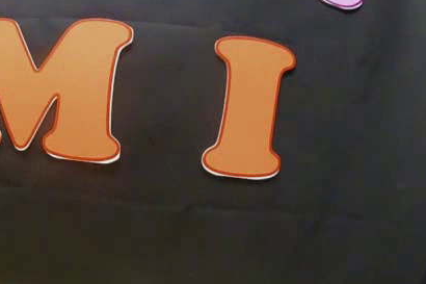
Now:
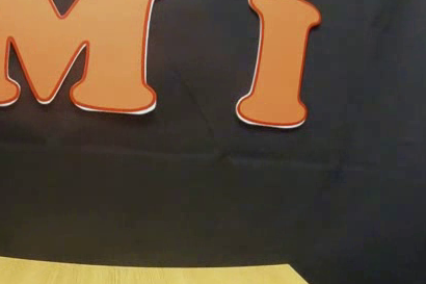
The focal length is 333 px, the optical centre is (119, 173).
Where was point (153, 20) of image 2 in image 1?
[118, 73]
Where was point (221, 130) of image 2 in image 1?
[188, 180]
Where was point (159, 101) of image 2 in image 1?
[123, 151]
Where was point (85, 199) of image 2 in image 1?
[56, 239]
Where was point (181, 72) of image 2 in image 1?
[146, 123]
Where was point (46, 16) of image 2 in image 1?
[24, 69]
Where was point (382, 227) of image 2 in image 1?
[374, 280]
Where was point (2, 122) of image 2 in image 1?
out of view
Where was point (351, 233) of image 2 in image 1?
out of view
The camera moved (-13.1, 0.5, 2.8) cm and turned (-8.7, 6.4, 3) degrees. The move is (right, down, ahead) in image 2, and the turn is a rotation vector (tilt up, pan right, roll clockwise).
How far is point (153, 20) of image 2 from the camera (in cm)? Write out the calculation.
In image 1: (118, 73)
Lens distortion: too large to triangulate
Estimated depth ≈ 50.5 cm
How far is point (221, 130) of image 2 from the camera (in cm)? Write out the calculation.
In image 1: (188, 180)
Lens distortion: too large to triangulate
Estimated depth ≈ 57.8 cm
